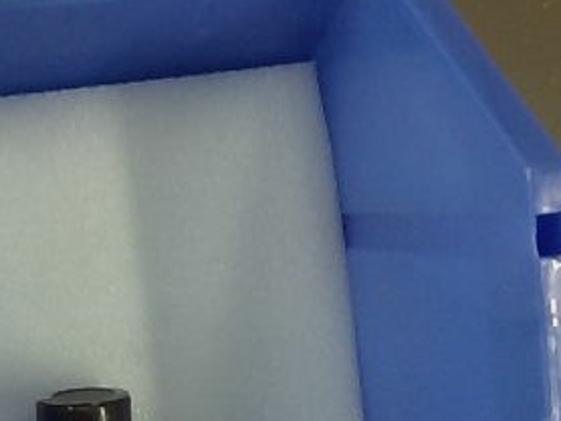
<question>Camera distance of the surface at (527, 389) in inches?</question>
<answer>About 9.9 inches</answer>
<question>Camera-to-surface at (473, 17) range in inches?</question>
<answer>About 14.6 inches</answer>
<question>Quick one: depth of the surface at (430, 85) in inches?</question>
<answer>About 10.7 inches</answer>
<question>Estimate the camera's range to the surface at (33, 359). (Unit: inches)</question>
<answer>About 12.1 inches</answer>
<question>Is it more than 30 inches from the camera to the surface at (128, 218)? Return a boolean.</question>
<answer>False</answer>
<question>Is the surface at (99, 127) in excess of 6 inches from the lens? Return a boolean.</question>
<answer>True</answer>
